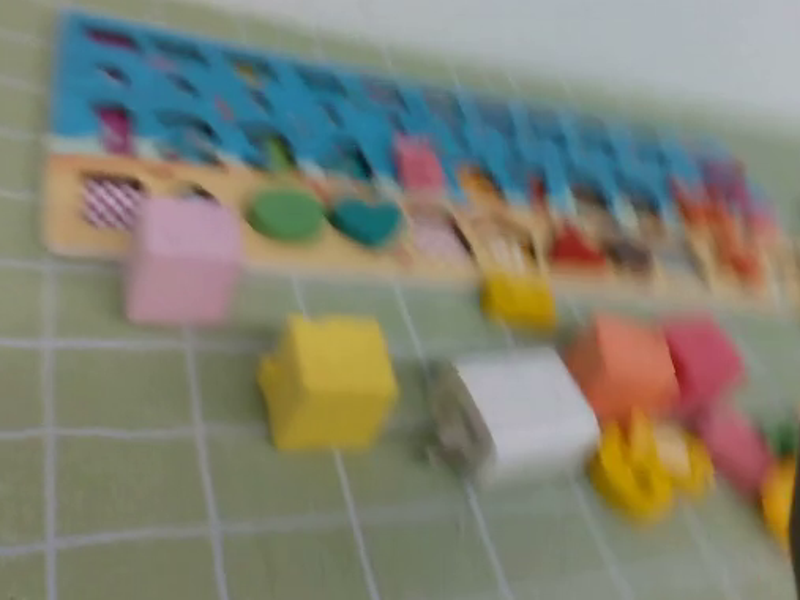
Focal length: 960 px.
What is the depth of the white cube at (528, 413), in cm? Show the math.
True size ≈ 6.0 cm
Opposite edges: (437, 426), (588, 405)
Apparent size = √((588 − 437)² + (426 − 405)²) = 152 px
Distance from the camera = focal length × true size / apparent size = 960 × 6.0 / 152 = 37.9 cm
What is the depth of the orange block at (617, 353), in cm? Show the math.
True size ≈ 4.3 cm
Opposite edges: (611, 317), (629, 414)
Apparent size = √((629 − 611)² + (414 − 317)²) = 99 px
Distance from the camera = focal length × true size / apparent size = 960 × 4.3 / 99 = 41.7 cm
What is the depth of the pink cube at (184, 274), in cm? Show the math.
True size ≈ 4.8 cm
Opposite edges: (184, 199), (184, 324)
Apparent size = 324 − 199 = 125 px
Distance from the camera = focal length × true size / apparent size = 960 × 4.8 / 125 = 36.9 cm
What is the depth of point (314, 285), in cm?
42.1
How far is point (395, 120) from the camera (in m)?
0.555
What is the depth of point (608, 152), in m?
0.651
